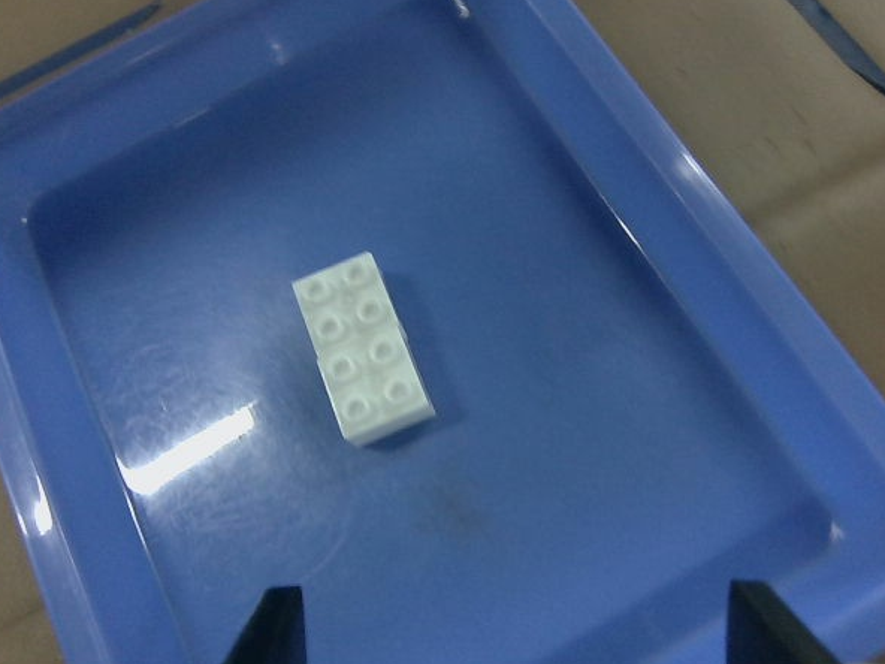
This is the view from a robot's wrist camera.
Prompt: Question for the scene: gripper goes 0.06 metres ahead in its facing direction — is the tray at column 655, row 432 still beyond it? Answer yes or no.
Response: yes

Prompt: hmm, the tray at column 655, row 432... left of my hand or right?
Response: right

